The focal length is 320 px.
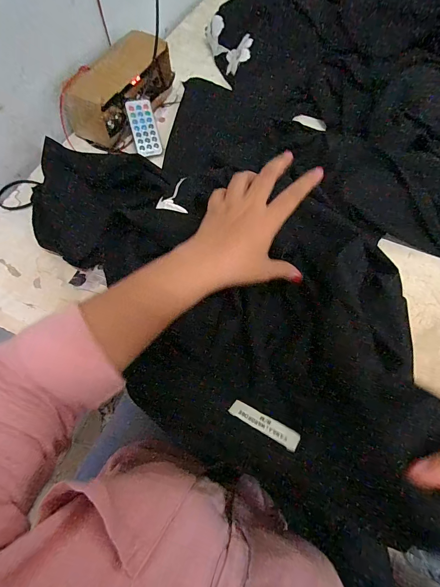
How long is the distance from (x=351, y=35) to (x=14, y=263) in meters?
0.642

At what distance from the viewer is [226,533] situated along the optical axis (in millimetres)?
258

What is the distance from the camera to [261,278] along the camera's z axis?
326 mm

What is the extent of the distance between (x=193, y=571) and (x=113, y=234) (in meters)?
0.357

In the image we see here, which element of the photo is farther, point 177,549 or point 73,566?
point 177,549

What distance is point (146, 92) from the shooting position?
0.521 meters

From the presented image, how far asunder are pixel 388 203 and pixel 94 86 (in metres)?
0.449

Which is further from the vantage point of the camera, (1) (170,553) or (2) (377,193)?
(2) (377,193)

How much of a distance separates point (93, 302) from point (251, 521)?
253 mm

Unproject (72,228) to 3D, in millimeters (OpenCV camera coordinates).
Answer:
(-193, -85, 416)

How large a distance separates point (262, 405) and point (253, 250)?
0.175 m

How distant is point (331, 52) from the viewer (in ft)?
1.767

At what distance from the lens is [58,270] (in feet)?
1.358

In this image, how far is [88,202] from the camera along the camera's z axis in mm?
423

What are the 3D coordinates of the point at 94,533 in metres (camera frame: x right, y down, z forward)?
(-0.081, 0.154, 0.204)

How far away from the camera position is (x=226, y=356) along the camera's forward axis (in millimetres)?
364

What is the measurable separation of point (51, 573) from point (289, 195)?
327mm

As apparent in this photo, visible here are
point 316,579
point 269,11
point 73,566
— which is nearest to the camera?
point 73,566

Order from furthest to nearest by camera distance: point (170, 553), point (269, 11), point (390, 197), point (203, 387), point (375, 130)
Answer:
point (269, 11)
point (375, 130)
point (390, 197)
point (203, 387)
point (170, 553)

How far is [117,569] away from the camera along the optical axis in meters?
0.189

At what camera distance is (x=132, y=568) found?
19.2 cm

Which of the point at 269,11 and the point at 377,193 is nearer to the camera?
the point at 377,193

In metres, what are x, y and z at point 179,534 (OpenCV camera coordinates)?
(-0.029, 0.173, 0.228)
